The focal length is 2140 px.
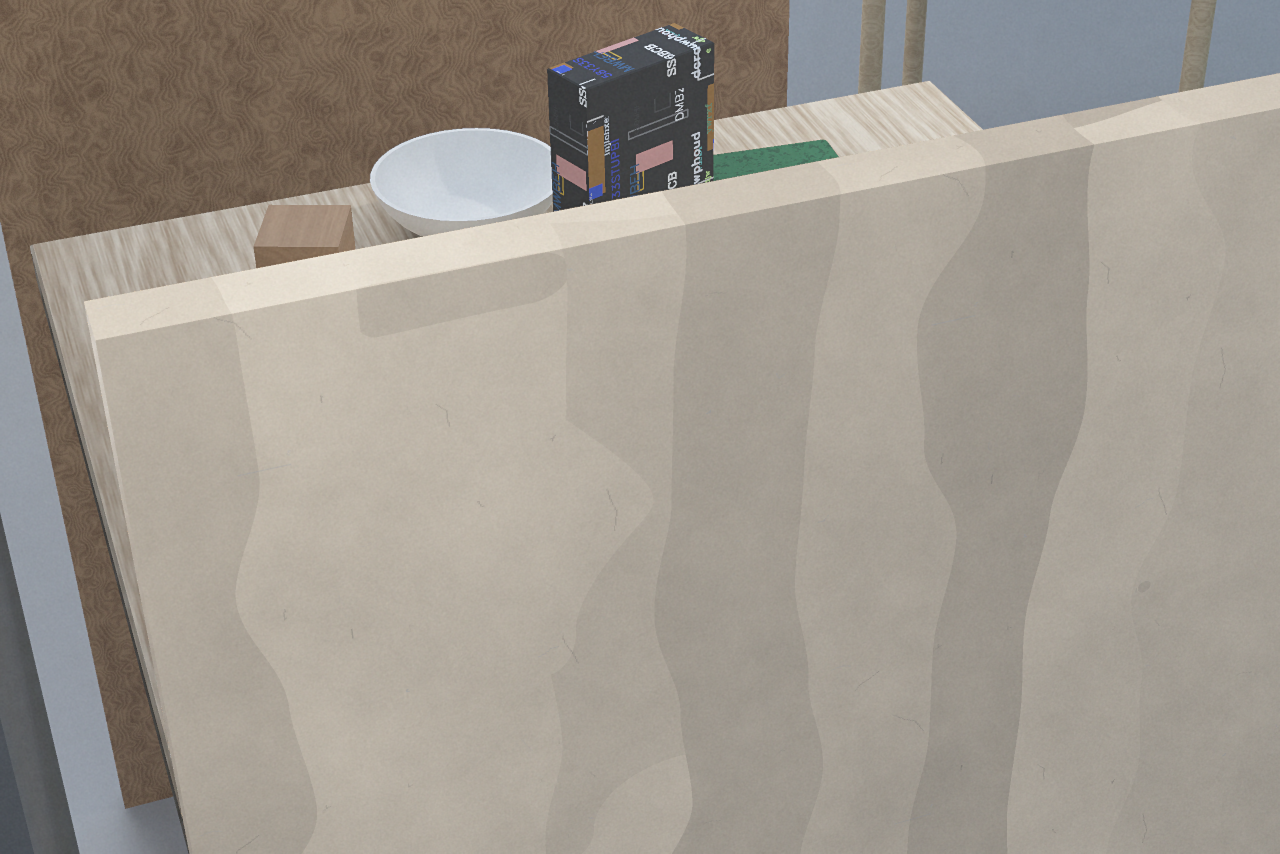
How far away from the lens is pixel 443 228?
1.31 m

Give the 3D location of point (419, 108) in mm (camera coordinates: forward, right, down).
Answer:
(1709, -176, -254)

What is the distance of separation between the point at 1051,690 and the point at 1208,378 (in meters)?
0.13

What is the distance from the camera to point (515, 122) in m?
1.75

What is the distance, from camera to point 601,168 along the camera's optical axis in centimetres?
117.5

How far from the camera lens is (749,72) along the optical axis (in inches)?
70.79

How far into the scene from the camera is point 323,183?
171.5cm

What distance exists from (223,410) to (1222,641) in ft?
1.25

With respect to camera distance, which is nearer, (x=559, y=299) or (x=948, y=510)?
(x=559, y=299)

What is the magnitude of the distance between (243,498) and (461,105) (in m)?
1.17

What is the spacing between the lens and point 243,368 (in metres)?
0.56

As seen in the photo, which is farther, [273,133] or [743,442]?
[273,133]

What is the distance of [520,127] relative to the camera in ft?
5.74

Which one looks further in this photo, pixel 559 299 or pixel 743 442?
pixel 743 442

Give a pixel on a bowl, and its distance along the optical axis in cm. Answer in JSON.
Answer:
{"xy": [463, 179], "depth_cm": 139.9}

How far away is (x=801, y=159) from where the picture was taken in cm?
136.8

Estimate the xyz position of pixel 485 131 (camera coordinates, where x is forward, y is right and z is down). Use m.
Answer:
(1.398, -0.101, -0.193)

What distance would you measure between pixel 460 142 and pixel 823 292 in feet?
2.69
